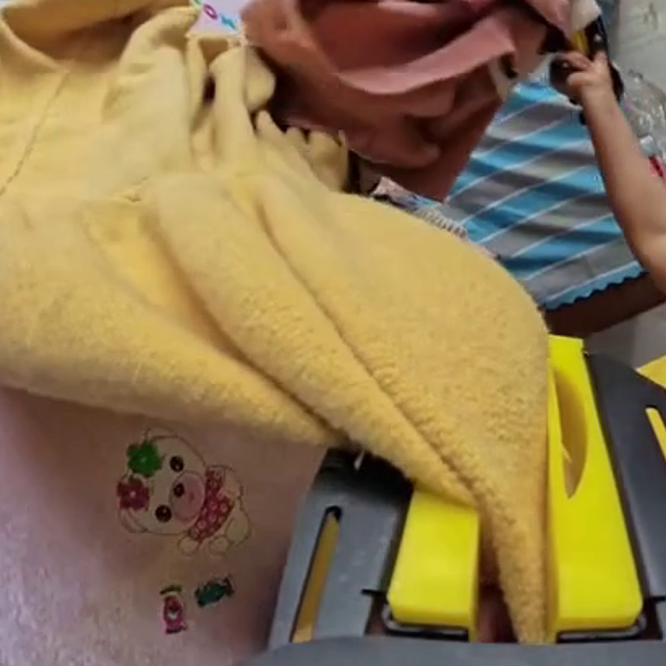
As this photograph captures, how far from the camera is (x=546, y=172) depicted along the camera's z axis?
0.964 meters

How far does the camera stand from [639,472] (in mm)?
67

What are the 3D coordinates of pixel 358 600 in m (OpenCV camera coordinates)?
(0.001, 0.041, 0.064)

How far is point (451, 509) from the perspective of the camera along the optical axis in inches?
2.89

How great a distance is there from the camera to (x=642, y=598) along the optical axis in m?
0.050

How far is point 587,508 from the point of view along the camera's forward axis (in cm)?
6.6

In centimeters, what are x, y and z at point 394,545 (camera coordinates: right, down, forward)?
(0.8, 3.5, 7.1)

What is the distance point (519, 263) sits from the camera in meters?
1.052

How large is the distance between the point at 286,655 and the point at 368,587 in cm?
1.7

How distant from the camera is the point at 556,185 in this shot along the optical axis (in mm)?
963

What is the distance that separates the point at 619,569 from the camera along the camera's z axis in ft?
0.180

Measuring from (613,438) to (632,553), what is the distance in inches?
1.00

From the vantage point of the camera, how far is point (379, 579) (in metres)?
0.066

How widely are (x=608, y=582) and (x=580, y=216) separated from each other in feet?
3.623

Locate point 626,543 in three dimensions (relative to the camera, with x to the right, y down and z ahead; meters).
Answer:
(0.045, 0.035, 0.058)
